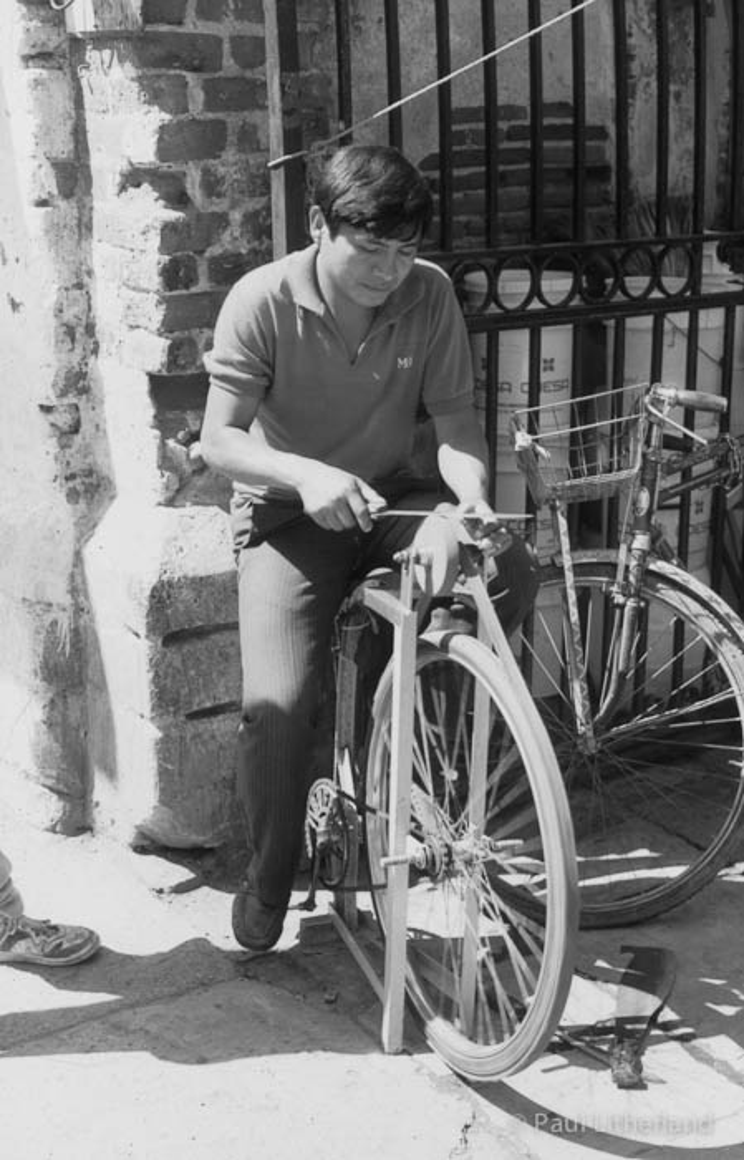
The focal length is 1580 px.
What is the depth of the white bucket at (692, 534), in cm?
461.3
